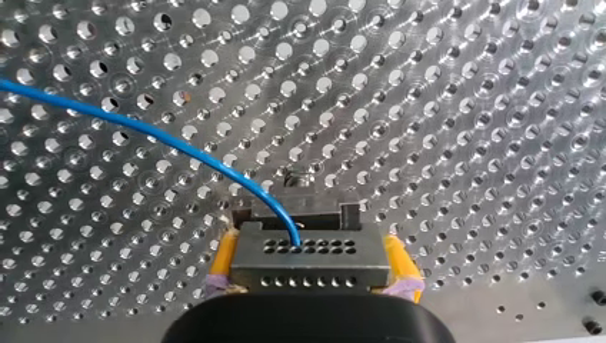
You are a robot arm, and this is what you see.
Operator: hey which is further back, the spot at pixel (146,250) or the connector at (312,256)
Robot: spot at pixel (146,250)
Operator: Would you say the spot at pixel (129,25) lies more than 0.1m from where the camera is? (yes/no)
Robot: yes
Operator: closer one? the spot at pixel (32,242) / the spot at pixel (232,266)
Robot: spot at pixel (232,266)
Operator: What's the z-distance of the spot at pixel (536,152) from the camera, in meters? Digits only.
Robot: 0.26
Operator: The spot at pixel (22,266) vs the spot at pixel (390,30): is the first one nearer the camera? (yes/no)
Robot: no
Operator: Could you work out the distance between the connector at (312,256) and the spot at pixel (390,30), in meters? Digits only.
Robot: 0.15
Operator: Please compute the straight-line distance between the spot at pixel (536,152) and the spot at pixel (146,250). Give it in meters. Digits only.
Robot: 0.25
